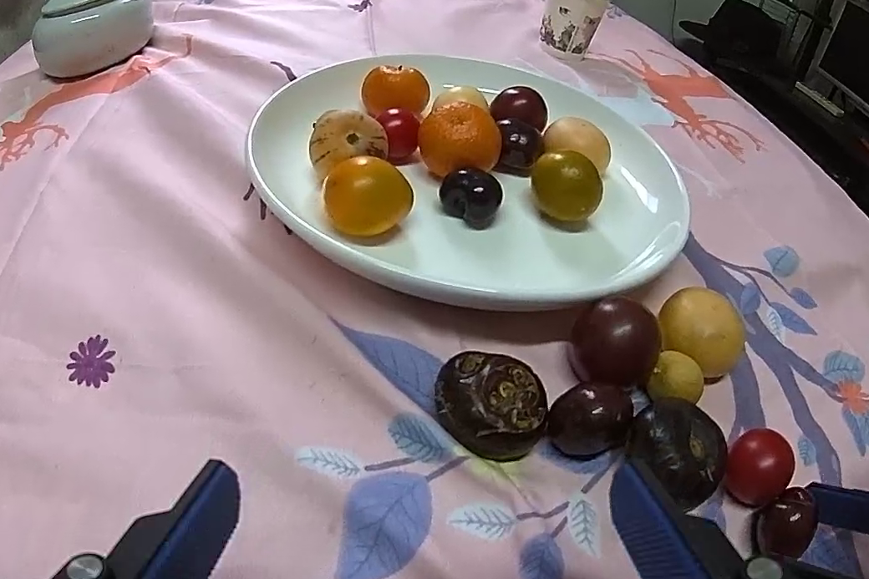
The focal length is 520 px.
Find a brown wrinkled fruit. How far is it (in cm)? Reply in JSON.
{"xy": [490, 405], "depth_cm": 17.8}
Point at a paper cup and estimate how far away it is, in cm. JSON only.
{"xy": [574, 15], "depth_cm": 43.8}
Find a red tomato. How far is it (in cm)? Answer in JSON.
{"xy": [759, 466], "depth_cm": 16.5}
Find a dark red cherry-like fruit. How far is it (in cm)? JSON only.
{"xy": [787, 522], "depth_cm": 14.9}
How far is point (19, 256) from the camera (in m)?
0.221
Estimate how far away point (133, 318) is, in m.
0.207
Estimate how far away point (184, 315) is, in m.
0.212
